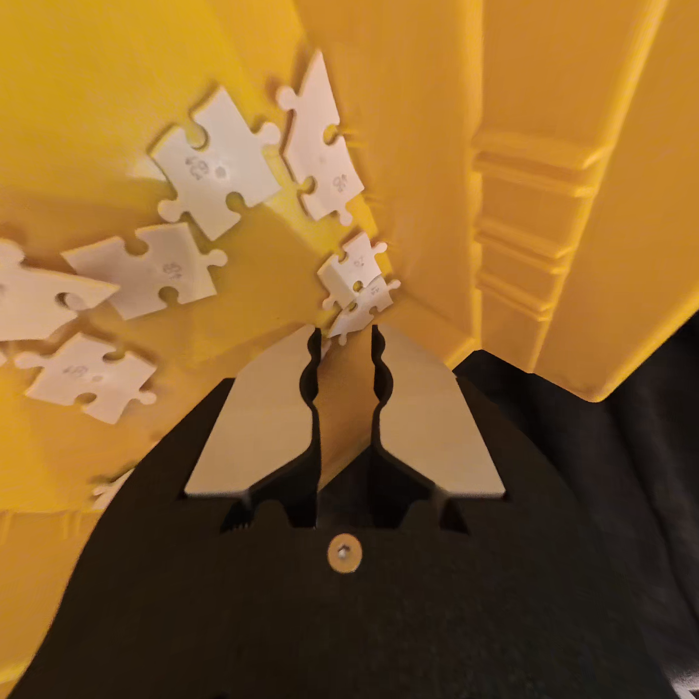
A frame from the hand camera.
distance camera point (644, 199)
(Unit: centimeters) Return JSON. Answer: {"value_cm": 5.4}
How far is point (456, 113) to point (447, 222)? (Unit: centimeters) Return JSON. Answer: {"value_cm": 3.3}
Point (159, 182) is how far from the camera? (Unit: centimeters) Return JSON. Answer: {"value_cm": 7.7}
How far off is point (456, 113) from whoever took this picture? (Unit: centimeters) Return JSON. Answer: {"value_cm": 6.5}
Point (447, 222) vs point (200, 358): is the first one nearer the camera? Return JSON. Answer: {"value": true}
